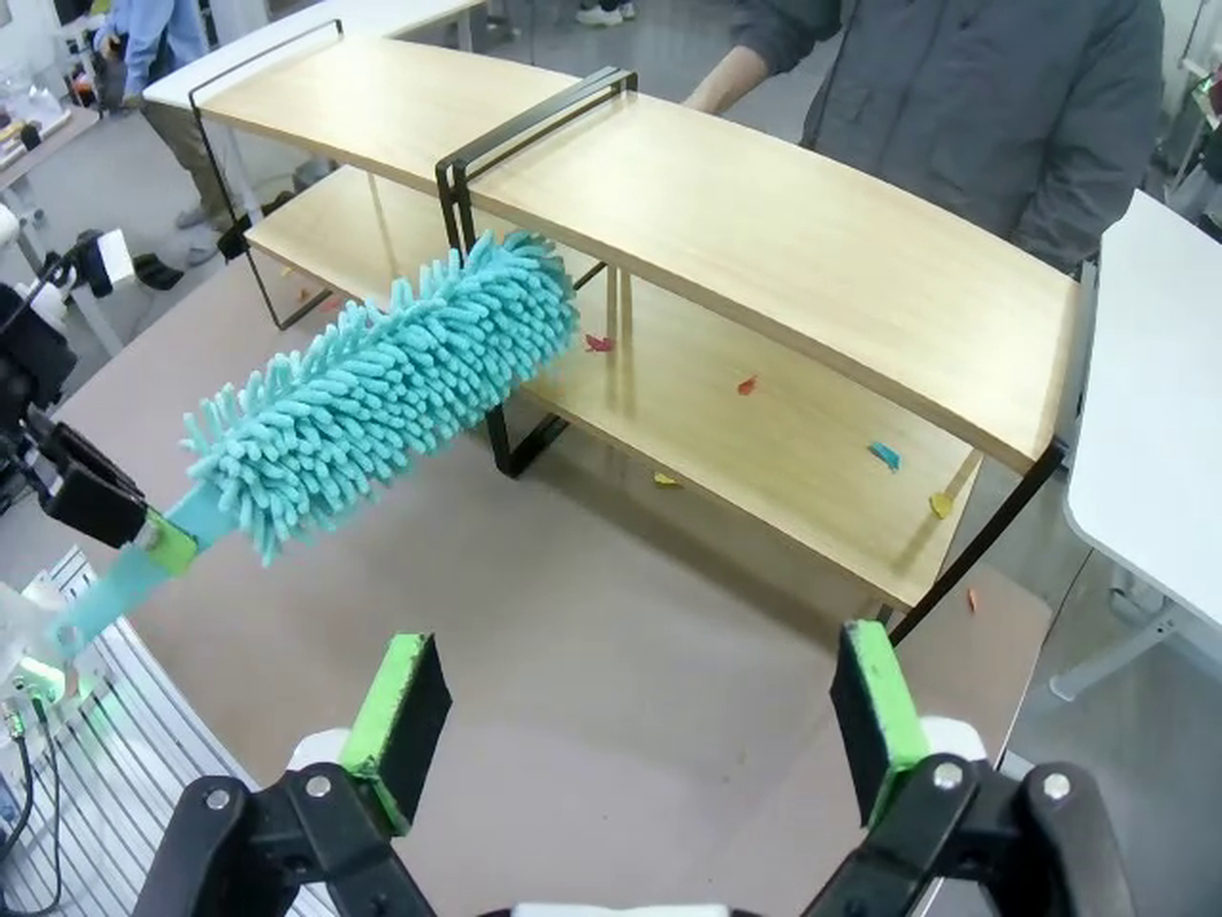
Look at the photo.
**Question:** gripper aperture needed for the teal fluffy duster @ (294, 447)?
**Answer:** Approx. 4.1 inches.

